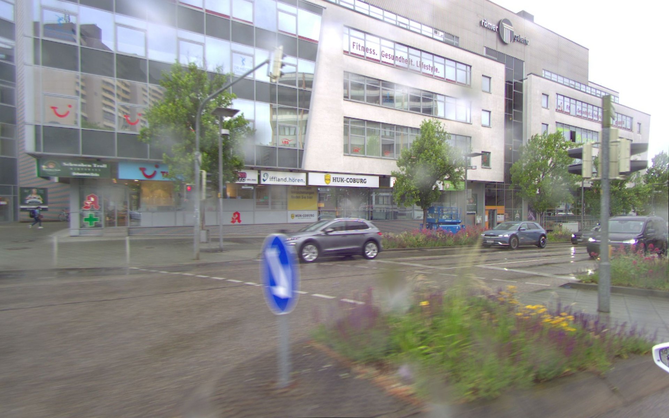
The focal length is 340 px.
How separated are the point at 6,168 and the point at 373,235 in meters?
33.9

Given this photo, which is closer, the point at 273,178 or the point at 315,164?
the point at 273,178

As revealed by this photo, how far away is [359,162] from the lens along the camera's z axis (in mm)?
28366

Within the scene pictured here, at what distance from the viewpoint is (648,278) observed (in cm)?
715

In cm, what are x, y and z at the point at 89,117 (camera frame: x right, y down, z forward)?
(-1342, -489, 1858)

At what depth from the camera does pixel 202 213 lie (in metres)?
19.1

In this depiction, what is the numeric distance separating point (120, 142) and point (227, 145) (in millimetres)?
6363

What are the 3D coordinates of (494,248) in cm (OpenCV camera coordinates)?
(909, 207, 1977)

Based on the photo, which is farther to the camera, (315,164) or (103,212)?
(315,164)

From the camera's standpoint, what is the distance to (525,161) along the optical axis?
41595 millimetres

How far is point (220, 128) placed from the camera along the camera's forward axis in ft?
49.1

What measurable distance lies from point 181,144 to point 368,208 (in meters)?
17.8

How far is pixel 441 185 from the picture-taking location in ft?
111

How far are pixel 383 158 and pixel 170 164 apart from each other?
58.0ft

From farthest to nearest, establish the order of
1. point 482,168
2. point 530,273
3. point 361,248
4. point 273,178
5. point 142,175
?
point 482,168
point 273,178
point 142,175
point 361,248
point 530,273

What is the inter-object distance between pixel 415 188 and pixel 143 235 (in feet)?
63.0

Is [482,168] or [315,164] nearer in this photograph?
[315,164]

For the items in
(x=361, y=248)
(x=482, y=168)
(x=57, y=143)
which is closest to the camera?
(x=361, y=248)

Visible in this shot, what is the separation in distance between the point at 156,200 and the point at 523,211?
41.6 meters

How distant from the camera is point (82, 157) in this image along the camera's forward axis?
1968 centimetres

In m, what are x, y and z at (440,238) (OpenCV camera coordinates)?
(6.22, 1.54, 20.54)

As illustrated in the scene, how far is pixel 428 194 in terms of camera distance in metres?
28.1

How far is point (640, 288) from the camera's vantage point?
276 inches
